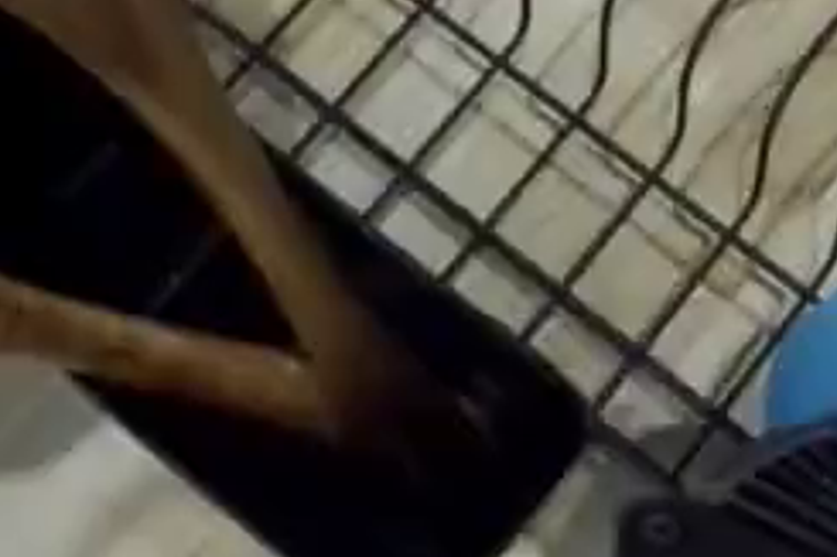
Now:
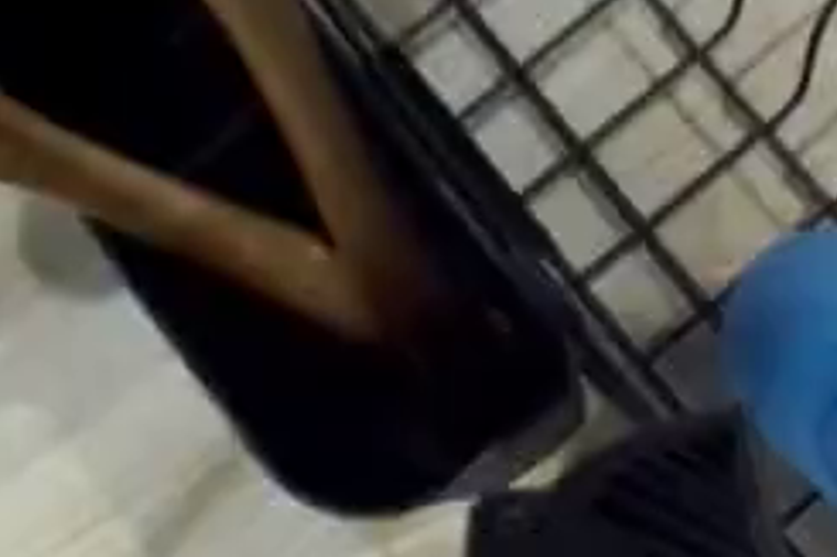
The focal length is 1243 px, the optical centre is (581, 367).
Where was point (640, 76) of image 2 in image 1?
[522, 153]
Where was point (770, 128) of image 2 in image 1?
[656, 172]
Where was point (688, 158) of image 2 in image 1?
[582, 217]
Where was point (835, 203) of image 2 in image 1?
[732, 230]
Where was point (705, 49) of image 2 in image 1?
[580, 115]
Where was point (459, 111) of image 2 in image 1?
[363, 215]
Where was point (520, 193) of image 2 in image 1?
[440, 278]
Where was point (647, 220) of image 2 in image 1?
[561, 282]
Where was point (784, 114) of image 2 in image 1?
[667, 158]
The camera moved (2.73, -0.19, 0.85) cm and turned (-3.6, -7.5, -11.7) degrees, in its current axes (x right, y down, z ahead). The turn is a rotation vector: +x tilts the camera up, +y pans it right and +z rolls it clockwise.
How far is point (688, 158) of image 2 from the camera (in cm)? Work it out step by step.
In image 1: (582, 217)
Lens distortion: small
Corrected for the turn = (582, 217) rotated by (3.6, 7.5, 11.7) degrees = (785, 156)
Disparity in x = 785 - 688 = 97 px
Pixels from centre = 785 - 581 = 204 px
Depth = (focal length · move right - pixels from centre · move ahead) / disparity = (1243 · 2.73 - 204 · 0.85) / 97 = (3393.39 - 173.4) / 97 = 3219.99 / 97 = 33.2 cm
